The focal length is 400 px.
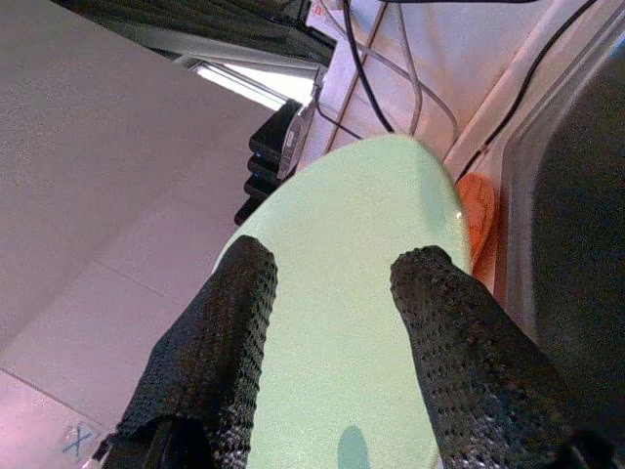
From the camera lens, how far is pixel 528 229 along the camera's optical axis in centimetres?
32.4

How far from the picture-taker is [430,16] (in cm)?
44.9

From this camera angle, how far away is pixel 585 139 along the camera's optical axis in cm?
35.5

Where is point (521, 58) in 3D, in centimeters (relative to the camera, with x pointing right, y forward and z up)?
(24.1, 44.5, 19.7)

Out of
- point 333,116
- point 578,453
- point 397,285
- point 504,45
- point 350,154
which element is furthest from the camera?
point 333,116

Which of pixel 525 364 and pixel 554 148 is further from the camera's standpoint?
pixel 554 148

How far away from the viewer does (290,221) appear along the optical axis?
292 mm

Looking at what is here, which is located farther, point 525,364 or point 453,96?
point 453,96

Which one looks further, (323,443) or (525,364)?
(323,443)

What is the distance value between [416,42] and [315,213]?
31.8 centimetres

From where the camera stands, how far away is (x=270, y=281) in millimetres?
98

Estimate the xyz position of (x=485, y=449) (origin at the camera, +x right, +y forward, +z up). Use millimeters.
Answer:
(27, 61, -35)

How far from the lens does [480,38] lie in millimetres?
450

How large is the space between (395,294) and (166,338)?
0.187ft

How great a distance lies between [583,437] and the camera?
2.12 inches

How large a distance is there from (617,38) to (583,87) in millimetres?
41

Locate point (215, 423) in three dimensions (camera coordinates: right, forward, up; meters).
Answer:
(-0.014, 0.057, -0.029)

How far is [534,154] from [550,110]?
0.158 feet

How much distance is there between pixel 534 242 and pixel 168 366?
1.053 ft

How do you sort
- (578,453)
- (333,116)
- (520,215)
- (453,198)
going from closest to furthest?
(578,453) → (453,198) → (520,215) → (333,116)

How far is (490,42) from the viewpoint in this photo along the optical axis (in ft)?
1.478

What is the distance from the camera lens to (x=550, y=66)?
1.374 ft

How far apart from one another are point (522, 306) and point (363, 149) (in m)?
0.160
